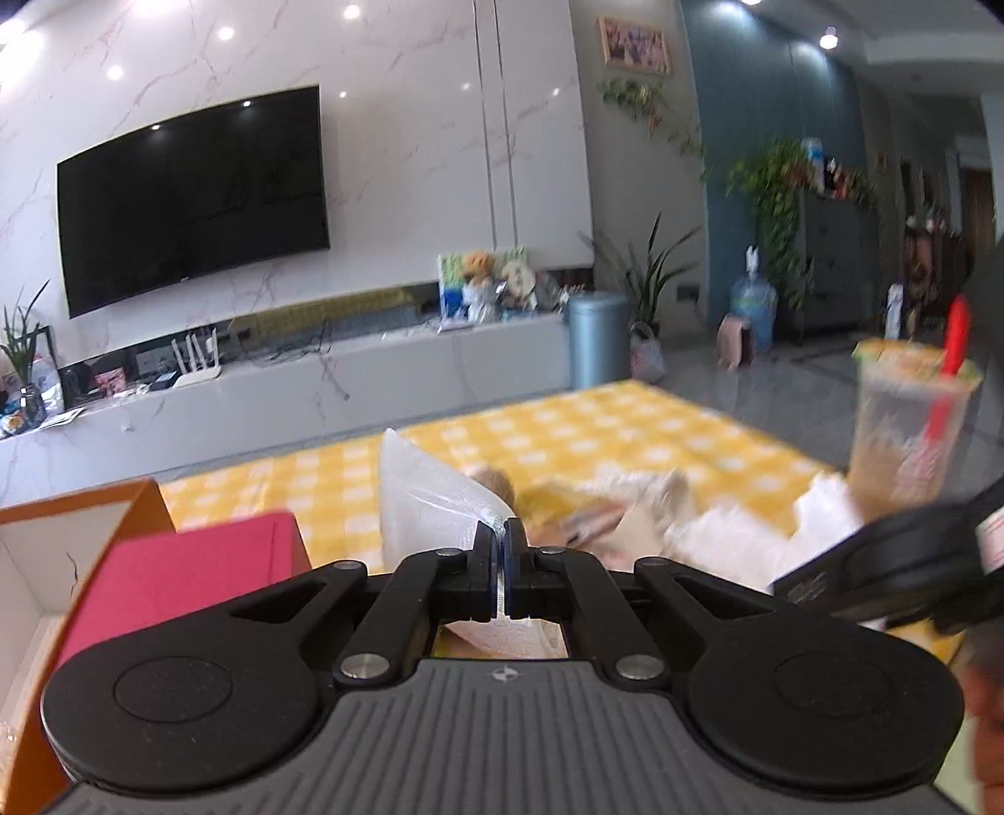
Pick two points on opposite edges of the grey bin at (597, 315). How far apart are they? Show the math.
True span ≈ 21.1 cm
Edge pixels: (570, 342), (629, 338)
Span in pixels = √((629 - 570)² + (342 - 338)²) = 59 px
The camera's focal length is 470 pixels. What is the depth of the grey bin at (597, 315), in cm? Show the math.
Distance = focal length · true span / span in pixels = 470 · 21.1 / 59 = 168.1 cm
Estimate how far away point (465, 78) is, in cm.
149.1
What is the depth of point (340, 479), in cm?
44.8
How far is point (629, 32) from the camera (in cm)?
161.0
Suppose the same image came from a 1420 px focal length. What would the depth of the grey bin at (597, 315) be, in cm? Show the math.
Distance = focal length · true span / span in pixels = 1420 · 21.1 / 59 = 507.8 cm
